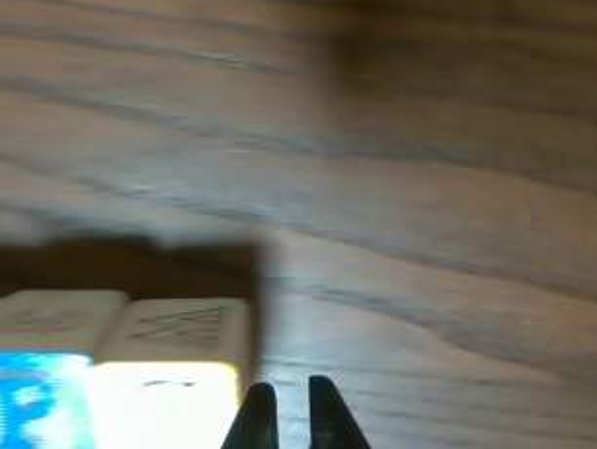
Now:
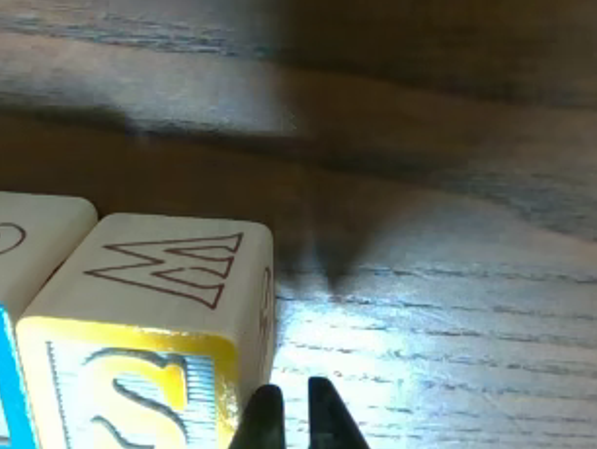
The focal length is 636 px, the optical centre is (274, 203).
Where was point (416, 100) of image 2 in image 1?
[375, 263]
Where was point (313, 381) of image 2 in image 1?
on the gripper
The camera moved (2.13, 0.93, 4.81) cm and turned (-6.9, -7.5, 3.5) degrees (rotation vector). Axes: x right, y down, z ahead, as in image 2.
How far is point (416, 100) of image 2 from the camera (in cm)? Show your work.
Match in image 1: (375, 263)
Lens distortion: small
Corrected for the turn = (375, 263) rotated by (6.9, 7.5, -3.5) degrees = (463, 178)
Parallax in y = 178 - 100 = 78 px
Pixels from centre = 178 - 203 = -25 px
Depth = (focal length * move down - pixels from centre * move ahead) / parallax = (636 * 0.93 - (-25) * 4.81) / 78 = (591.48 - (-120.25)) / 78 = 711.73 / 78 = 9.1 cm
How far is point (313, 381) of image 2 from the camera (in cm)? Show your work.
Match in image 1: it moves with the camera, so can't triangulate
Depth ~ 9.2 cm
